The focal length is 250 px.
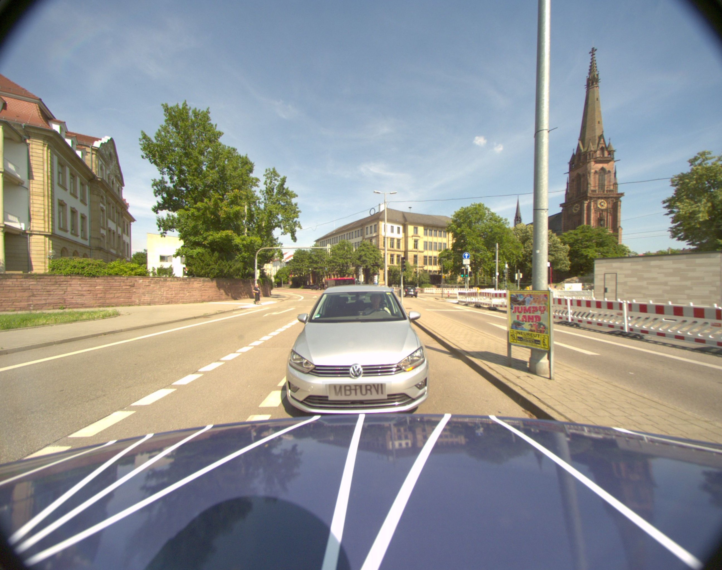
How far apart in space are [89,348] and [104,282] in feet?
45.3

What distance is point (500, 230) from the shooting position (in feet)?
174

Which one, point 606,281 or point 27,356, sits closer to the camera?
point 27,356

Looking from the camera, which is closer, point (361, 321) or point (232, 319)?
point (361, 321)

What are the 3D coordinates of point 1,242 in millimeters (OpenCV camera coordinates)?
(-28248, -3526, 19841)

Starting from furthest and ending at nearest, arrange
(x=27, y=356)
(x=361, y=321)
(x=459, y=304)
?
(x=459, y=304)
(x=27, y=356)
(x=361, y=321)

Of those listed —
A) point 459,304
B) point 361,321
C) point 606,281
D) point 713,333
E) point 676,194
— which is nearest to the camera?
point 361,321

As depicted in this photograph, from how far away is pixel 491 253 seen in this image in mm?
53325

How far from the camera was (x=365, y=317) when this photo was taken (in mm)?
5186

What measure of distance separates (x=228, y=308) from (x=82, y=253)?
26.0 m

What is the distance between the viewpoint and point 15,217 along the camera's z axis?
21758 mm

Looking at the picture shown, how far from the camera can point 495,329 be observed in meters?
9.15

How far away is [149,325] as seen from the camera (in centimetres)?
1101

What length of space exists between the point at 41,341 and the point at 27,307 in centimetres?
1203

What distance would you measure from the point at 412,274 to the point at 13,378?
63033 millimetres

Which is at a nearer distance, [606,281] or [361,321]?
[361,321]

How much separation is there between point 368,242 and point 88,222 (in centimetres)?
5523

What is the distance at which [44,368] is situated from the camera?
18.6 feet

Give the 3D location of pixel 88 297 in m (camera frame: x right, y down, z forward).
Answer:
(-18.12, 0.66, 16.79)

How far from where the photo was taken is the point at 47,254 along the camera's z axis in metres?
23.1

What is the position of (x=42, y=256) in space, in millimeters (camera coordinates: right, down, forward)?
(-28849, -2793, 22888)

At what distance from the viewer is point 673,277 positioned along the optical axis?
10767 mm

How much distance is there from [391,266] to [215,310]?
2162 inches
